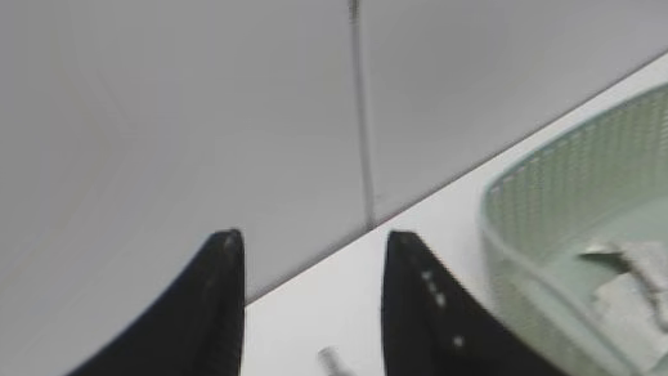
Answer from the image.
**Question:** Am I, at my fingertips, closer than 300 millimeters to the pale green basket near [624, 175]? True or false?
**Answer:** false

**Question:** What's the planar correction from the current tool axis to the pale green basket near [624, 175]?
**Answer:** 206 millimeters to the right, then 115 millimeters down

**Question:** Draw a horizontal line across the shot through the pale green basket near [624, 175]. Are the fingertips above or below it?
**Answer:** below

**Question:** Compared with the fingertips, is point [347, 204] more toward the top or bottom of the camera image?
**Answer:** top

